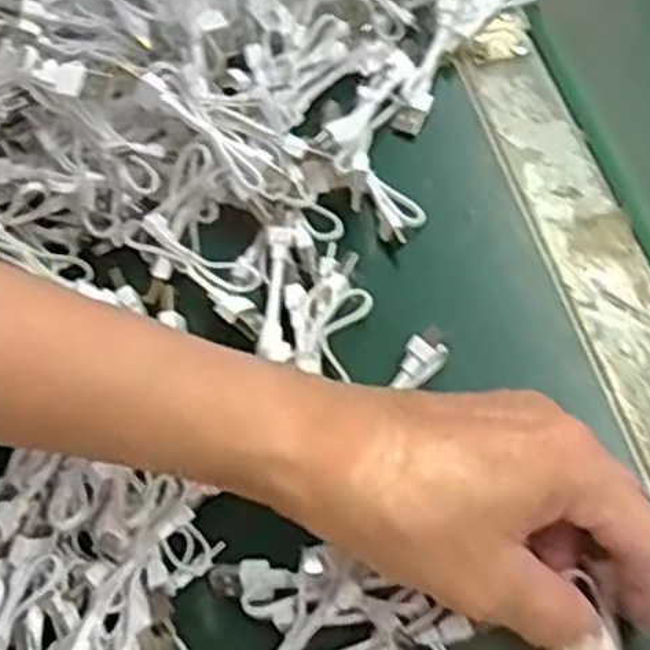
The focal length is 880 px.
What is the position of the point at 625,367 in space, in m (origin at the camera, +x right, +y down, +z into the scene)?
(0.125, 0.016, 0.371)

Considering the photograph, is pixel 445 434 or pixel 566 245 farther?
pixel 566 245

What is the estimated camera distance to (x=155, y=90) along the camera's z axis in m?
0.350

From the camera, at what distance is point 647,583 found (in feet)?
0.970

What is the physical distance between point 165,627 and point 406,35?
0.912 feet

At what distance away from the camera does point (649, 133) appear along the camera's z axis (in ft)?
1.327

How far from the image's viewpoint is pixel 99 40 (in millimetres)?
383

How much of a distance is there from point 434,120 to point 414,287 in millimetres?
89

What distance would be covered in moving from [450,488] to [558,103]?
230mm

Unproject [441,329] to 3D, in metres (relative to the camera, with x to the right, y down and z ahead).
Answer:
(0.047, 0.000, 0.359)

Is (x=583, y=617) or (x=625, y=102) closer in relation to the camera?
(x=583, y=617)

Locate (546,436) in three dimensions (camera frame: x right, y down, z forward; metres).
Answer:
(0.067, 0.032, 0.274)

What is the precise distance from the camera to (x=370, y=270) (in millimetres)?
389

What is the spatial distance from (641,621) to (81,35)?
1.028ft

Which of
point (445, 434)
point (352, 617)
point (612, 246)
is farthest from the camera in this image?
point (612, 246)

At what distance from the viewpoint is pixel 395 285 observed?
1.260 ft

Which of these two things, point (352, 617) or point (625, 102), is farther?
point (625, 102)

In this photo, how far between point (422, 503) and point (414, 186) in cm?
17.6

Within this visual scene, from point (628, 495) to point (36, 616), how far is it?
205mm

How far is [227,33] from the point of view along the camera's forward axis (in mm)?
377

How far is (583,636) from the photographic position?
29.7 cm

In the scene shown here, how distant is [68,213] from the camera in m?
0.391

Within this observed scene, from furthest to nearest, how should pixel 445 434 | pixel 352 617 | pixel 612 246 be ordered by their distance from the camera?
pixel 612 246, pixel 352 617, pixel 445 434
